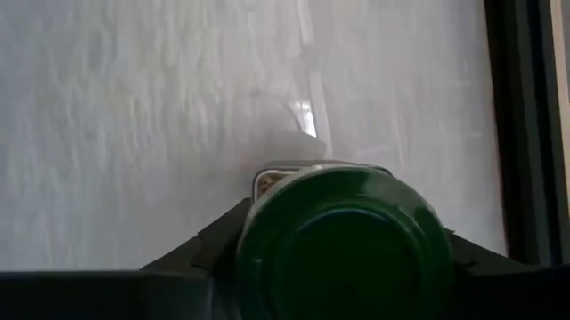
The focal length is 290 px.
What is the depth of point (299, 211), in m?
0.063
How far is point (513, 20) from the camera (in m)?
0.167
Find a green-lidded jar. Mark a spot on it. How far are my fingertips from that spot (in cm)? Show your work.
Where the fingertips would meet: pixel (316, 212), depth ≈ 10.9 cm
Green-lidded jar: pixel (345, 252), depth ≈ 6.2 cm
Ahead = object depth − fingertip depth = 6.2 − 10.9 = -4.7 cm
Right of the fingertips ≈ 0.2 cm
Down from the fingertips ≈ 0.1 cm
Straight-line distance = √(ahead² + right² + down²) = √((-4.7)² + 0.2² + 0.1²) = 4.7 cm
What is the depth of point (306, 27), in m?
0.168
